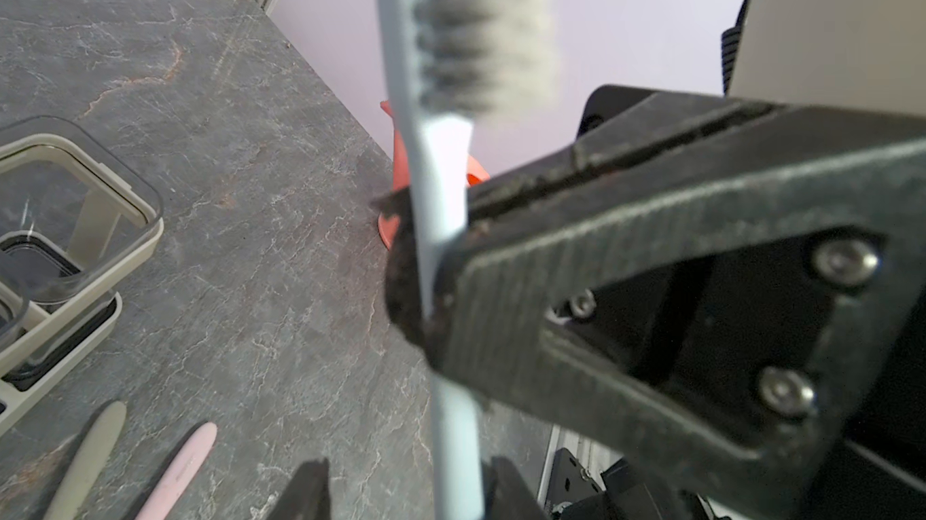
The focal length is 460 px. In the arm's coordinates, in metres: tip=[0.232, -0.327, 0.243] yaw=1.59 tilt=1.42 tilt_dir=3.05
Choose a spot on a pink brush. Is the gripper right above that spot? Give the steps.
Pink brush: pixel (196, 449)
Going straight down, the gripper lands: below the picture
Gap right in the picture ≈ 0.003 m
Gap up in the picture ≈ 0.101 m
Picture right, in the arm's axes = (cos(yaw), sin(yaw)) = (cos(1.59), sin(1.59)) = (-0.019, 1.000)
Picture up, in the arm's axes = (-sin(yaw), cos(yaw)) = (-1.000, -0.019)
Move = gap right * picture right + gap up * picture up = 0.003 * (-0.019, 1.000) + 0.101 * (-1.000, -0.019) = (-0.101, 0.001) m
Target = tip + move = (0.232, -0.327) + (-0.101, 0.001) = (0.131, -0.326) m
Length of the move = sqrt((-0.101)^2 + 0.001^2) = 0.101 m
Lined up (within 0.02 m)? 0.101 >= 0.02, so no
